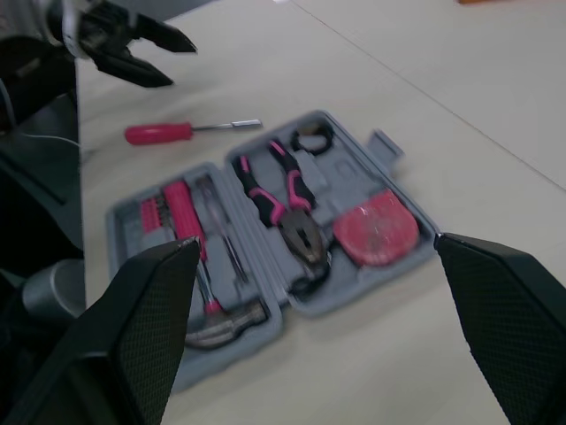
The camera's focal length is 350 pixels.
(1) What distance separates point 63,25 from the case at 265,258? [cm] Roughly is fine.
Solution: 30 cm.
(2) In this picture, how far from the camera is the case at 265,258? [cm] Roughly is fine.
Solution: 27 cm.
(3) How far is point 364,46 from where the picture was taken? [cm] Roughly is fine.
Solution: 47 cm.
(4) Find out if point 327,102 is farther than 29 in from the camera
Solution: No.
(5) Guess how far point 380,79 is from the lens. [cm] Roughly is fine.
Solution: 41 cm.
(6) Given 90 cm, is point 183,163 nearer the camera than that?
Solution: Yes.
